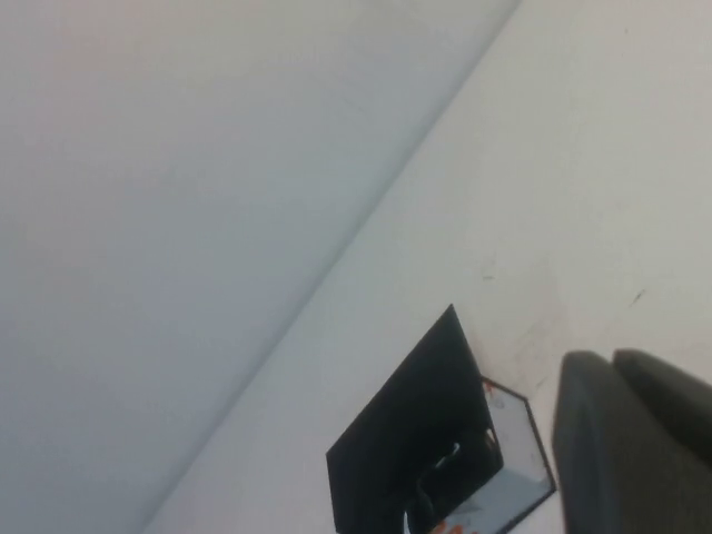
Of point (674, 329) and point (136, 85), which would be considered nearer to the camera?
point (674, 329)

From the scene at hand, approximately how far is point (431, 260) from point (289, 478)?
276 millimetres

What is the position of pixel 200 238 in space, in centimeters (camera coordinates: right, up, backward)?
(-18.9, 5.3, -83.4)

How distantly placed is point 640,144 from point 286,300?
0.557m

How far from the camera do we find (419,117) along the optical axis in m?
0.766

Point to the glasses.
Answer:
(442, 457)

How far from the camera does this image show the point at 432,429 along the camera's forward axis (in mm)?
429

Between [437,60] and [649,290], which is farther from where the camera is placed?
[437,60]

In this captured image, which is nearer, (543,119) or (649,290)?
(649,290)

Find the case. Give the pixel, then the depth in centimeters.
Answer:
(407,427), 45.3 centimeters

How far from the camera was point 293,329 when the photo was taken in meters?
0.929

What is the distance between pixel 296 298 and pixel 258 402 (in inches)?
6.11

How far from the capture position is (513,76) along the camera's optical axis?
0.640 m

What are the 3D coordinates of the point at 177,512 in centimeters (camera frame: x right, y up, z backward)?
(-27.7, -36.3, -106.8)

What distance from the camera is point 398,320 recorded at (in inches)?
25.20

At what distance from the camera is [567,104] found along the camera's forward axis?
532mm

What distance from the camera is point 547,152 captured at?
1.733 feet

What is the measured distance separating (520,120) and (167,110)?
15.03 inches

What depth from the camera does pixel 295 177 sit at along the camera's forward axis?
0.802 m
